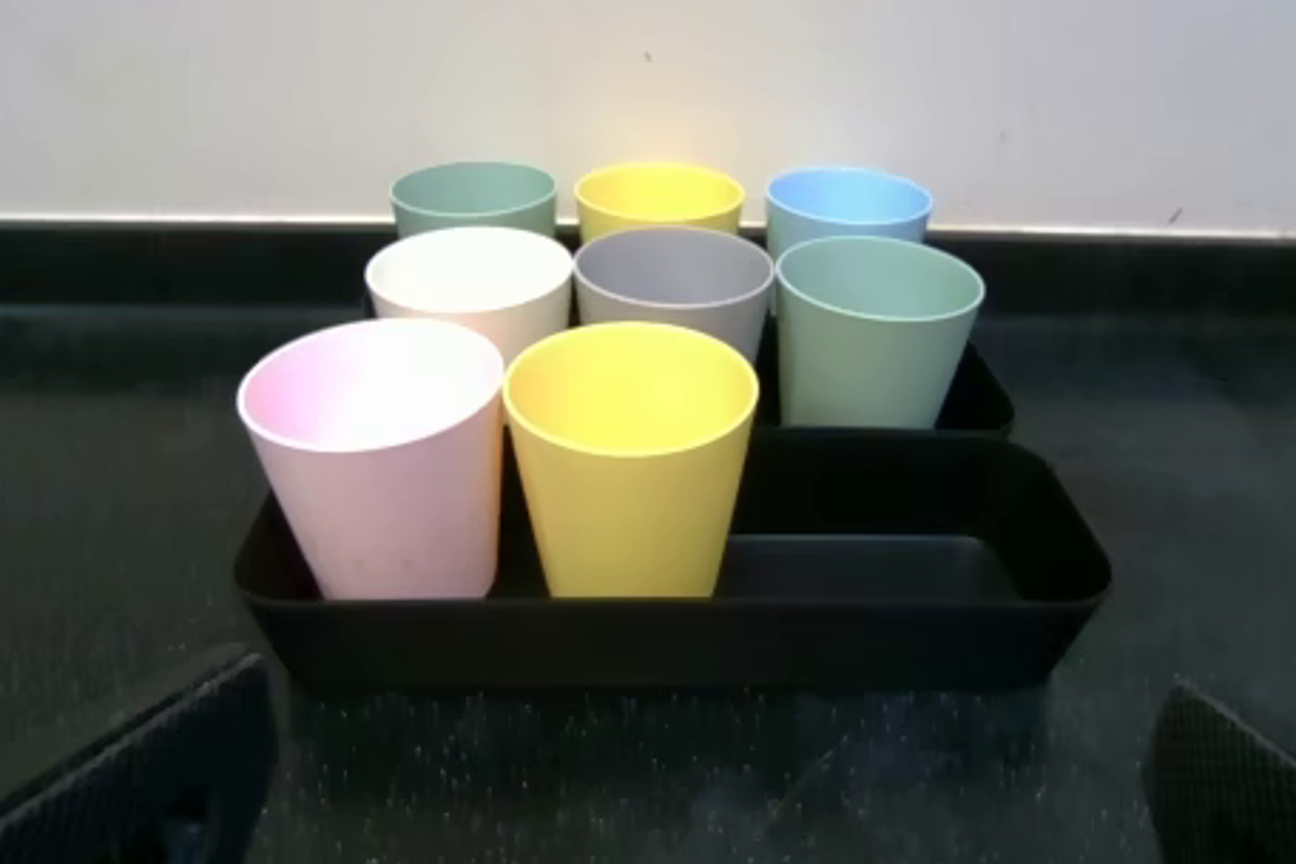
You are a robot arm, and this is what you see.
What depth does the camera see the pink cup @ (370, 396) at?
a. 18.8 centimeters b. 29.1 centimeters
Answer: b.
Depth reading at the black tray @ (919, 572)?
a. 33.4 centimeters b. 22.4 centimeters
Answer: a.
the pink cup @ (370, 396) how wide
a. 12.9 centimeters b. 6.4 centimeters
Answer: b.
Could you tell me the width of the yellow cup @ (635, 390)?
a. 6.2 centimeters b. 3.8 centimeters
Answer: a.
